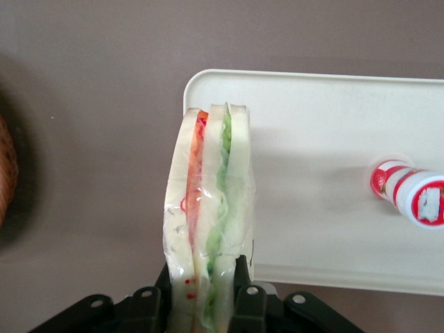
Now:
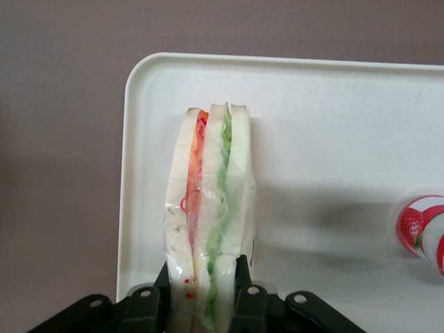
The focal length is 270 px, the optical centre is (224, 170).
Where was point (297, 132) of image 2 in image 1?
[306, 123]
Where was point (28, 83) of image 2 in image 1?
[98, 92]
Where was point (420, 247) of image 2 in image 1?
[384, 192]
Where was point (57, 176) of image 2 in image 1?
[126, 162]
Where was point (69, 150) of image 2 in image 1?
[135, 142]
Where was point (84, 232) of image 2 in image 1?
[151, 202]
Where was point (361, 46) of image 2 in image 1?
[349, 62]
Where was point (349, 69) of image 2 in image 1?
[341, 79]
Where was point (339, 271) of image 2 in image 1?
[334, 212]
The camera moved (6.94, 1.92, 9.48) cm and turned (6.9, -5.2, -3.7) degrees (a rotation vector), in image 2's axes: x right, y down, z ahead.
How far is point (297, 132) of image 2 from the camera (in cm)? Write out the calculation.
In image 1: (306, 123)
Lens distortion: small
With the camera's turn undone = (306, 123) rotated by (-6.9, 5.2, 3.7) degrees = (334, 161)
Disparity in x = 334 − 297 = 37 px
Pixels from centre = 334 − 224 = 110 px
Depth = (focal length × move right − pixels from centre × move ahead) / disparity = (270 × 6.94 − 110 × 9.48) / 37 = (1873.8 − 1042.8) / 37 = 831 / 37 = 22.5 cm
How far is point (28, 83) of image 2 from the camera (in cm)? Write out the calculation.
In image 1: (98, 92)
Lens distortion: small
With the camera's turn undone = (98, 92) rotated by (-6.9, 5.2, 3.7) degrees = (134, 122)
Disparity in x = 134 − 28 = 106 px
Pixels from centre = 134 − 224 = -90 px
Depth = (focal length × move right − pixels from centre × move ahead) / disparity = (270 × 6.94 − (-90) × 9.48) / 106 = (1873.8 − (-853.2)) / 106 = 2727 / 106 = 25.7 cm
